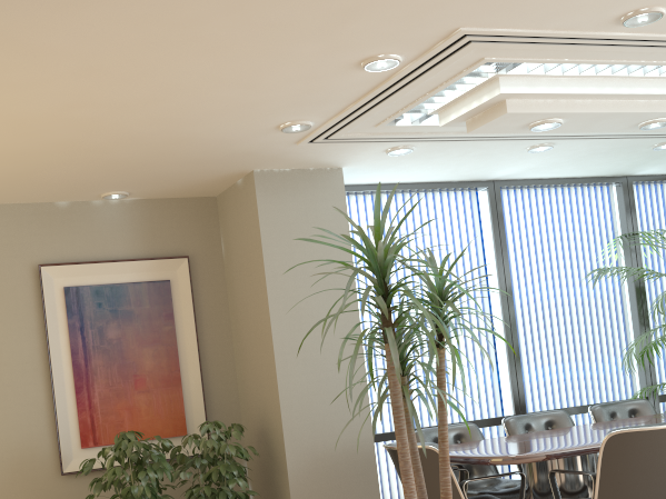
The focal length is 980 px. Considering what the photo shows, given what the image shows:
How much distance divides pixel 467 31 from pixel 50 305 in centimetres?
425

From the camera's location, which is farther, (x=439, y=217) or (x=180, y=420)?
(x=439, y=217)

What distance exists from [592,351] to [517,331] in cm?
87

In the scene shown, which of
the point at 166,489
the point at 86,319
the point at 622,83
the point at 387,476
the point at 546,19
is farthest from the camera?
the point at 387,476

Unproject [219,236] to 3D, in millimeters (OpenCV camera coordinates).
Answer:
(-1006, -116, 8714)

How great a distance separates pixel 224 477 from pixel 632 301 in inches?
195

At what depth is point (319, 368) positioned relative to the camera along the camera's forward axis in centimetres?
788

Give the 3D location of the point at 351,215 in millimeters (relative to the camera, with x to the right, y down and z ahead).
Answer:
(167, -305, 9102)

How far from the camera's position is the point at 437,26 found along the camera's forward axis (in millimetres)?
5272

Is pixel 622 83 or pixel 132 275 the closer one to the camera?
pixel 622 83

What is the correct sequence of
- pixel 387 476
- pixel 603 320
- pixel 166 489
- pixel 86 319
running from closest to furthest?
pixel 166 489, pixel 86 319, pixel 387 476, pixel 603 320

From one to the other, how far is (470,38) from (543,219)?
4.81m

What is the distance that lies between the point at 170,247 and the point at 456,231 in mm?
2795

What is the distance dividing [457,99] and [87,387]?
374cm

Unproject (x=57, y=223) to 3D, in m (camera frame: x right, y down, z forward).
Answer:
(-2.30, -0.22, 8.12)

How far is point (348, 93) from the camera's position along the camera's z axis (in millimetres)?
6240

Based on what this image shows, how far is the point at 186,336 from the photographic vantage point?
8.39 m

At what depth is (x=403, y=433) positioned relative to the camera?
153 inches

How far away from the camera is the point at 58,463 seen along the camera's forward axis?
7.76 m

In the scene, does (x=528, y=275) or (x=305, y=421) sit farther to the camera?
(x=528, y=275)

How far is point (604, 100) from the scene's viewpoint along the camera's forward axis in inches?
269

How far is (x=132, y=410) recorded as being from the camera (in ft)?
26.4

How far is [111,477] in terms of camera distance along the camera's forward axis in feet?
23.2
